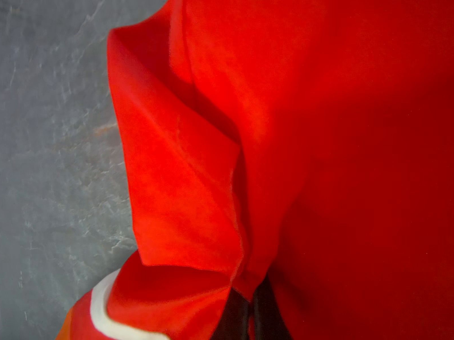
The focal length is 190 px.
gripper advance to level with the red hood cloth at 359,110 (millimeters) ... 6
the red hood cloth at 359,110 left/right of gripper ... right
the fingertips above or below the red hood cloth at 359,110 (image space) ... below
